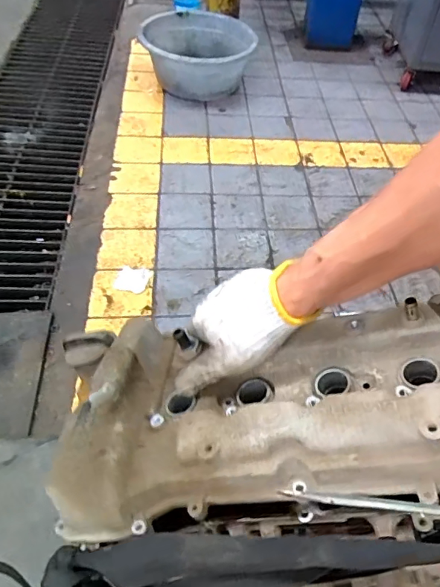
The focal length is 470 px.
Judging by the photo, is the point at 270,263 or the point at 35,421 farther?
the point at 270,263

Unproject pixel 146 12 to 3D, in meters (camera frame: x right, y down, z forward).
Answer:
(-0.348, -1.366, 2.355)

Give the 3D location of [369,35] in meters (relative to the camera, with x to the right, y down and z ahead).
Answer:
(0.789, -1.352, 2.456)

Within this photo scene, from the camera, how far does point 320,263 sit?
0.365 m

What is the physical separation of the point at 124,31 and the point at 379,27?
4.325 feet

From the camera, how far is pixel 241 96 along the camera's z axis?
5.962 ft

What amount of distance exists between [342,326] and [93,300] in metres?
0.846

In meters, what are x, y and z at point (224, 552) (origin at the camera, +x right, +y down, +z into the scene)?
(0.004, 0.215, 0.382)

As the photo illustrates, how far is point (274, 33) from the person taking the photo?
7.548 feet

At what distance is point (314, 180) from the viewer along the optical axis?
151.7 cm

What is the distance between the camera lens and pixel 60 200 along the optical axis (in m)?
1.461

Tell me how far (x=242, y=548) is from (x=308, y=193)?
4.050 ft

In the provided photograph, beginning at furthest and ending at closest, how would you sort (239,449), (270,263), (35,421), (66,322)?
(270,263), (66,322), (35,421), (239,449)

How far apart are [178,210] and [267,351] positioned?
40.71 inches

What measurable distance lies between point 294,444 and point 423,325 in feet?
0.497

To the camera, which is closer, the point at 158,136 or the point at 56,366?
the point at 56,366

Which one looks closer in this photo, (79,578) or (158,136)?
(79,578)

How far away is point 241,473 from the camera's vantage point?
38.8cm

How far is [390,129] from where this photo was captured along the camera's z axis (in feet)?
5.757

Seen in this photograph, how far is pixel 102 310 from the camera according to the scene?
45.00 inches

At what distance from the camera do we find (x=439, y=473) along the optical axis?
34.3cm

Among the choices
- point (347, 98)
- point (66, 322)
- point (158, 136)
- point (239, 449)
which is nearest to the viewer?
point (239, 449)

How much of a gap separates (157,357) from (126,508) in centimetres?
14.6
